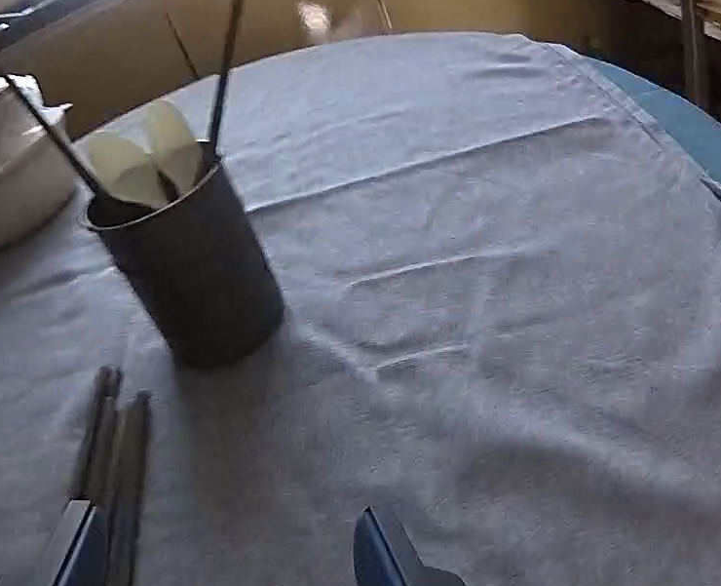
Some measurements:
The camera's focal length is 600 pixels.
In this image, the depth of the spot at pixel (492, 209) is roughly 0.37 m.
Between the spot at pixel (78, 126) and the spot at pixel (340, 386), the lens is nearest to the spot at pixel (340, 386).
The range from the camera to the spot at pixel (199, 39) is 1.15 m.
From the viewpoint, the spot at pixel (22, 460) is farther than the spot at pixel (699, 585) by approximately 0.13 m.
The distance from the camera to the spot at pixel (14, 212) is 0.52 m.
The spot at pixel (78, 126) lies at a distance from the spot at pixel (340, 386) of about 1.17 m.
